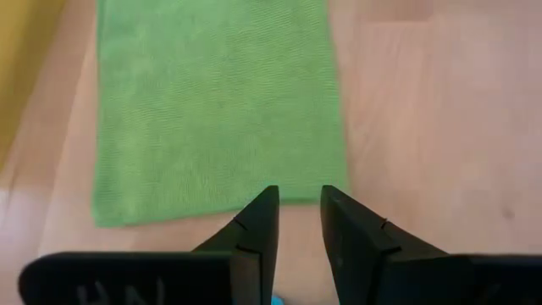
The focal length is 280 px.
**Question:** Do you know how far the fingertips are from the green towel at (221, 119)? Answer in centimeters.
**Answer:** Approximately 10.4 centimetres.

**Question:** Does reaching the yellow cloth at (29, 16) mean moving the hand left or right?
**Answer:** Left.

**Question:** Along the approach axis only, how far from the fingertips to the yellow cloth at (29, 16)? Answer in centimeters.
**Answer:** Approximately 16.9 centimetres.

